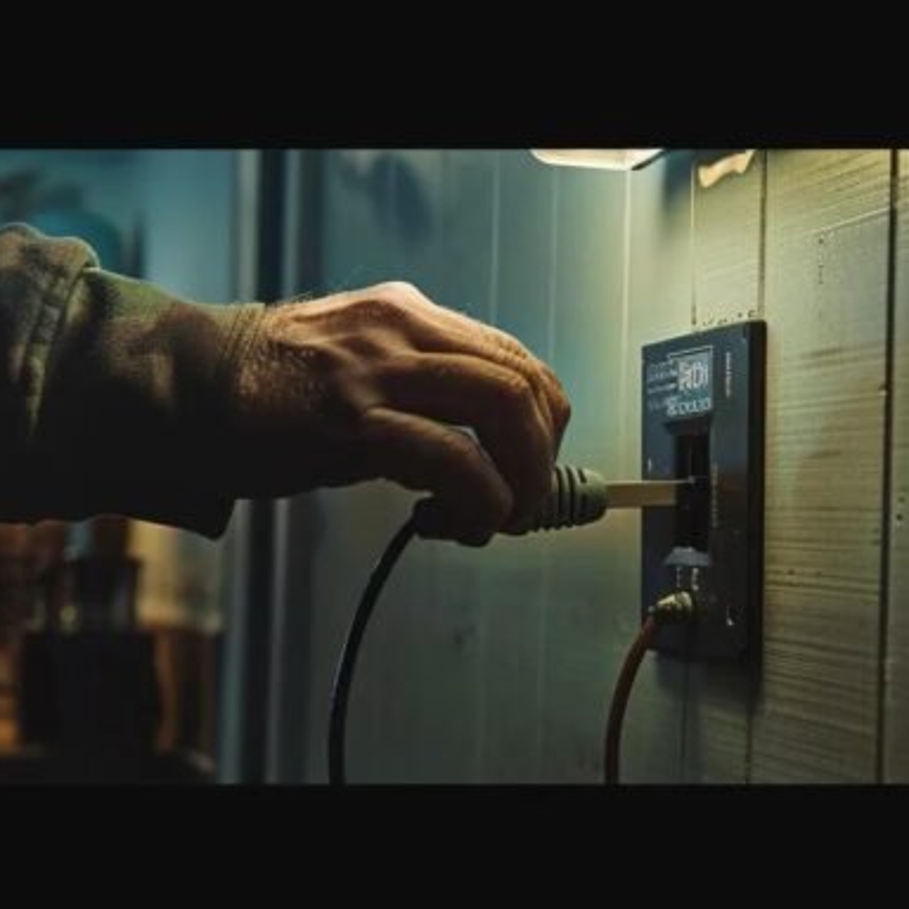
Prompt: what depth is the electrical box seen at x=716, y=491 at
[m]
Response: It's roughly 0.639 metres from the lens.

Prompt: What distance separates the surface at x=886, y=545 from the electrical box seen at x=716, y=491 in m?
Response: The distance is about 0.075 metres.

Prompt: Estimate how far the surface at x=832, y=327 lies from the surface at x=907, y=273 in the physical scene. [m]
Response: Roughly 0.036 metres in a straight line.

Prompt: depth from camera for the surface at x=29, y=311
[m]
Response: About 0.631 metres.

